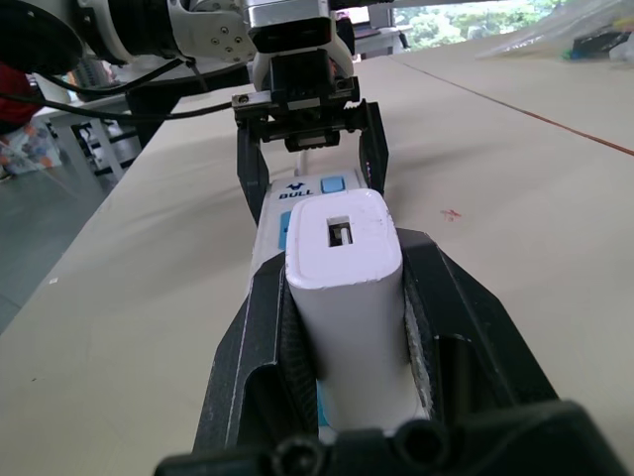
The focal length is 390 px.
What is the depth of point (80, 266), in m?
0.24
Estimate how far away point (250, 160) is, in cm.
20.8
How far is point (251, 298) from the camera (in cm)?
7.4
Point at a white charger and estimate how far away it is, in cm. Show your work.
Position in the image: (344, 258)
Endpoints: (302, 319), (404, 305)
Apparent size = √((404 − 302)² + (319 − 305)²) = 103 px
Real size ≈ 2.0 cm
Depth = focal length × real size ÷ apparent size = 390 × 2.0 ÷ 103 = 7.6 cm
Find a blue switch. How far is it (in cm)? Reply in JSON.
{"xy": [331, 183], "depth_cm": 20.5}
